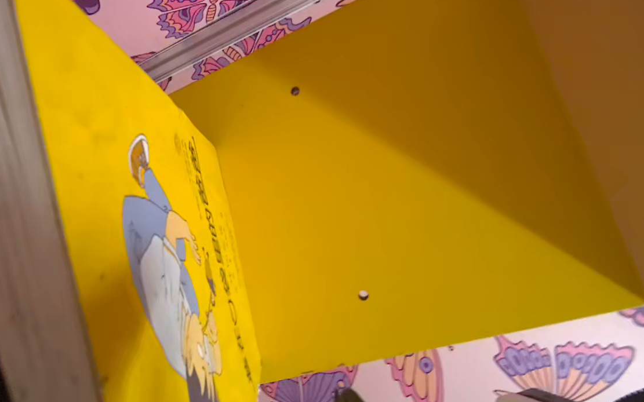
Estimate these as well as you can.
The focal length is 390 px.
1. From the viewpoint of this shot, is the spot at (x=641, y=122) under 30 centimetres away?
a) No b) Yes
b
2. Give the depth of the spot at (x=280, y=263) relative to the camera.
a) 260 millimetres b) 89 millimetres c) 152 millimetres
a
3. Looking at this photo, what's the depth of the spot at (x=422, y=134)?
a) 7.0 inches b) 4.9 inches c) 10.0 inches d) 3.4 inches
c
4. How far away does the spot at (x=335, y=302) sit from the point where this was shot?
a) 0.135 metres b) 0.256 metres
b
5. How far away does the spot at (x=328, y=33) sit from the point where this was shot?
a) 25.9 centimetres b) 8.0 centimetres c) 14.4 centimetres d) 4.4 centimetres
a
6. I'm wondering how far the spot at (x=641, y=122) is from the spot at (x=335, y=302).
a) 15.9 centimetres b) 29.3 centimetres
a
